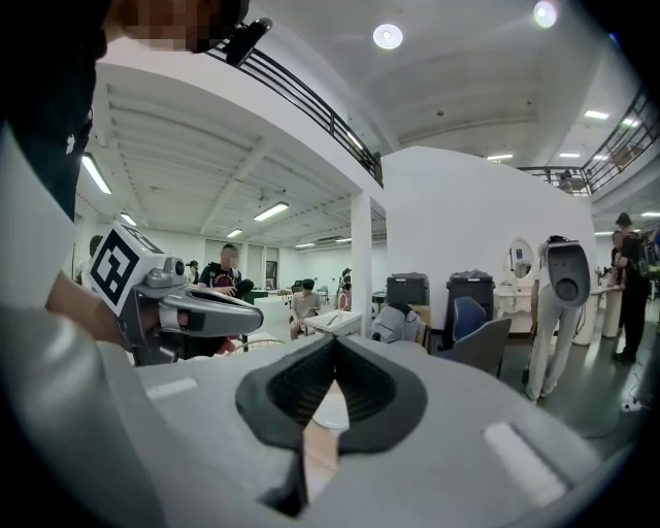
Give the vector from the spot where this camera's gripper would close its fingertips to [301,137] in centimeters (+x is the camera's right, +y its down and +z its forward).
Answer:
(-31.1, -127.7, 120.9)

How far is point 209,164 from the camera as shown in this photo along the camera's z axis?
1.656 meters

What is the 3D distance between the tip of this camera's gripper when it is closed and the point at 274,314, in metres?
4.465

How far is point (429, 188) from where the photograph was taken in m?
2.497

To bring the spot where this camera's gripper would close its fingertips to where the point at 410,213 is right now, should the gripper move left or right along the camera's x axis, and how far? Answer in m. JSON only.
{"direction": "right", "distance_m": 1.473}

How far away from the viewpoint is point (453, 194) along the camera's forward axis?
7.326 ft

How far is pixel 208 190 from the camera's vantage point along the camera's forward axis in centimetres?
230.1

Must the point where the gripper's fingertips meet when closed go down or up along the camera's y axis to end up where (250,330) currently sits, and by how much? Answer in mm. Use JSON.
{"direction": "down", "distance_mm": 24}

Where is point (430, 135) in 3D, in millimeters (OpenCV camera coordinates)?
(3628, -4626, 4328)

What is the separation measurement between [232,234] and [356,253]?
399.5 centimetres

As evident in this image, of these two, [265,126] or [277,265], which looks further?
[277,265]

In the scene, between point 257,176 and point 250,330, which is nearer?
point 250,330

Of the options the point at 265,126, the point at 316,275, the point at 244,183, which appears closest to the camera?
the point at 265,126

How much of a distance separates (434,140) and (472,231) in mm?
5111

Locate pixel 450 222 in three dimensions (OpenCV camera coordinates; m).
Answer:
(1.997, -0.637, 2.263)

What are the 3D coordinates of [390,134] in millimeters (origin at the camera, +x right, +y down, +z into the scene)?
(1952, -4279, 4315)

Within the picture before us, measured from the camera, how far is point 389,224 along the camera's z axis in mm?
2963

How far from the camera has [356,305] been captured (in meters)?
2.209

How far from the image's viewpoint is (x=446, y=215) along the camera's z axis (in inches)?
90.86

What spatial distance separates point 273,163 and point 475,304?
3.016 meters

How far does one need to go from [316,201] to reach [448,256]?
108.48 inches

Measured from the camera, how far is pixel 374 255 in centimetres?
579.8

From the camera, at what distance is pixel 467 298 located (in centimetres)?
130.2

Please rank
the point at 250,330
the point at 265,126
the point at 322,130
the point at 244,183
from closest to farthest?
the point at 250,330
the point at 265,126
the point at 322,130
the point at 244,183

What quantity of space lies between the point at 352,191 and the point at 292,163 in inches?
38.84

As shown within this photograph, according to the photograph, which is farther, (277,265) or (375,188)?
(277,265)

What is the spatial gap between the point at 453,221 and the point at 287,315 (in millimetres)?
4550
